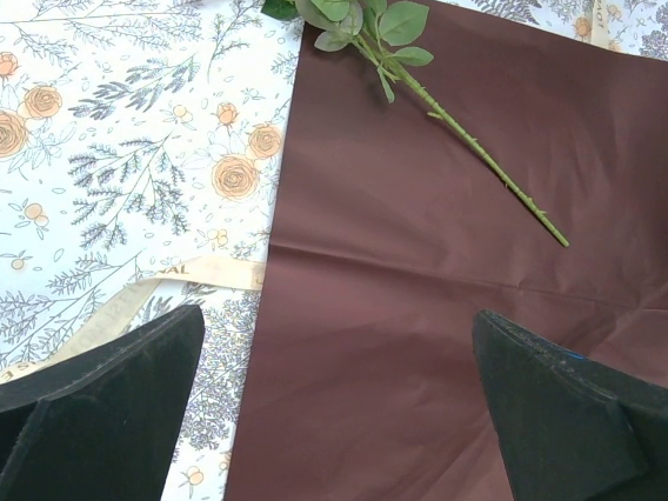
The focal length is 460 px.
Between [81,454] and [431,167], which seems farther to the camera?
[431,167]

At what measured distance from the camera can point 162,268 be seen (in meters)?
0.372

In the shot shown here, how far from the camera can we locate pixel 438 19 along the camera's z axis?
17.32 inches

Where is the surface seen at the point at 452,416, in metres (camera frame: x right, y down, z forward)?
(0.105, 0.147, 0.403)

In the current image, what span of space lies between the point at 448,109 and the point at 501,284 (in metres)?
0.170

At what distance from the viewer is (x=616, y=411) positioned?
71 mm

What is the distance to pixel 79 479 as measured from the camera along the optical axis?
0.080 metres

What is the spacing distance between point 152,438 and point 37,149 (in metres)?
0.339

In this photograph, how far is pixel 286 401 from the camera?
37.6 centimetres

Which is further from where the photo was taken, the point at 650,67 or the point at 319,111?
the point at 650,67

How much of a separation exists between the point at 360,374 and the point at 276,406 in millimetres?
74

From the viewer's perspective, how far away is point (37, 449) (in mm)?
69

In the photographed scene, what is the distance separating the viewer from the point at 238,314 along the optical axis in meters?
0.380

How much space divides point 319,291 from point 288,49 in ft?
0.702

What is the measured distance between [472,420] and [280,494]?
0.178 m

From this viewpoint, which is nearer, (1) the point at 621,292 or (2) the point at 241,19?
(2) the point at 241,19

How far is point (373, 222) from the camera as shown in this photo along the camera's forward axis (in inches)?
15.98

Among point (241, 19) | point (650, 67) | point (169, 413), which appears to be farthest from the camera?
point (650, 67)

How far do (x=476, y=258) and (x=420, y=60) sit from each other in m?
0.179

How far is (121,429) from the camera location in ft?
0.313

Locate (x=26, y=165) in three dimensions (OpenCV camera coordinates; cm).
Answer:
(-24.0, -6.7, 36.1)

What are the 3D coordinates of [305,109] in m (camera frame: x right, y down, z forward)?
(-0.025, -0.122, 0.406)

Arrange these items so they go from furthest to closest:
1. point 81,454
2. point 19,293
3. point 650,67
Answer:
point 650,67 → point 19,293 → point 81,454
